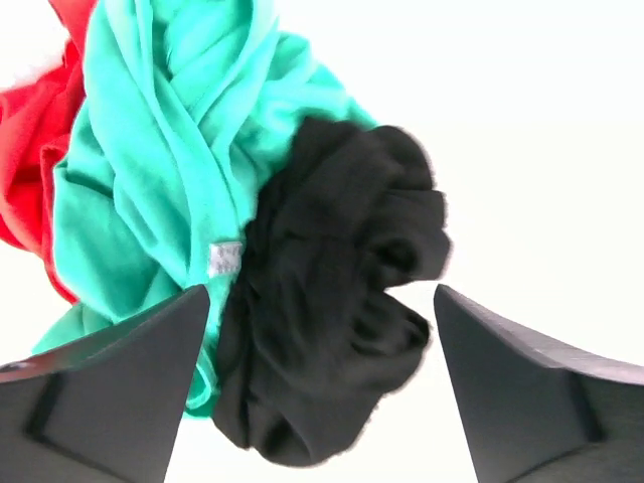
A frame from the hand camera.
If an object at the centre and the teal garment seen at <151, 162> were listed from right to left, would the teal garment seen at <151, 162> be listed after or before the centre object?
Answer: after
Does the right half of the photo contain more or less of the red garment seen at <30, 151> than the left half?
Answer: less
